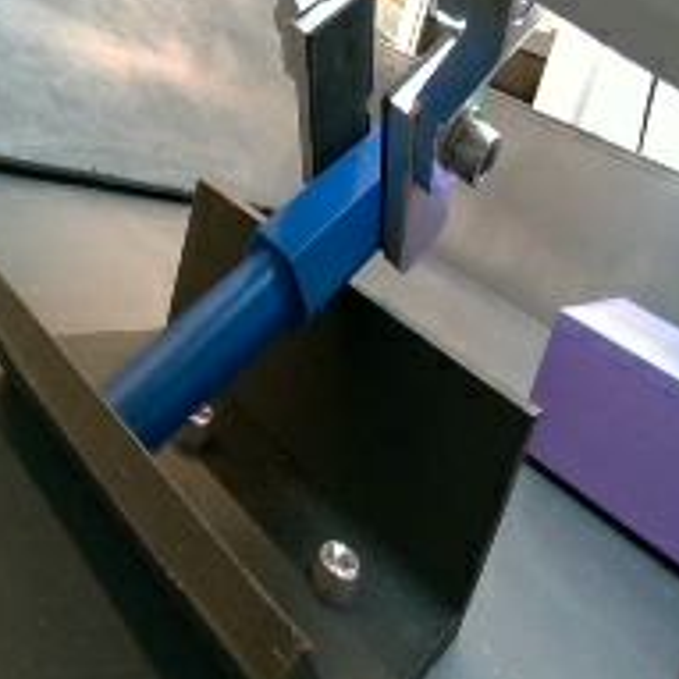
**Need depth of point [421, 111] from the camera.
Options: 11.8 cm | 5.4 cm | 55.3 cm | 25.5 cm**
11.8 cm

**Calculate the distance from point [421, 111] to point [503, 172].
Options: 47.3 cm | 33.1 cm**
47.3 cm

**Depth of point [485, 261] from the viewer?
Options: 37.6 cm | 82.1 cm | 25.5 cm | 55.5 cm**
55.5 cm

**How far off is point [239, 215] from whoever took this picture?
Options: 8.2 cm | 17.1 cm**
17.1 cm

